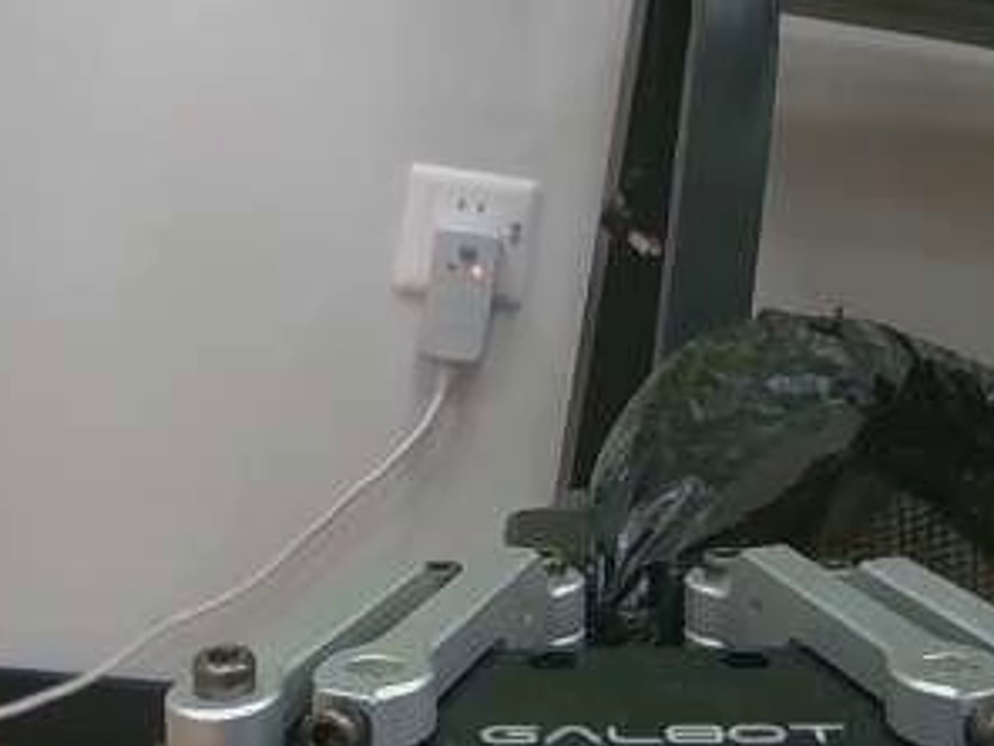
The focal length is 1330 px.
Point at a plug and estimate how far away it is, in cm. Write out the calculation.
Location: (461, 260)
Edge pixels: (447, 360), (470, 234)
Size in pixels = sqrt((470 - 447)^2 + (360 - 234)^2) = 128 px
Real size: about 8.3 cm
Depth = focal length * real size / size in pixels = 1330 * 8.3 / 128 = 86.2 cm
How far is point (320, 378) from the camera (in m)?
0.887
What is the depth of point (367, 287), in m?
0.883
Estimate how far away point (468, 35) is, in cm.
86.8
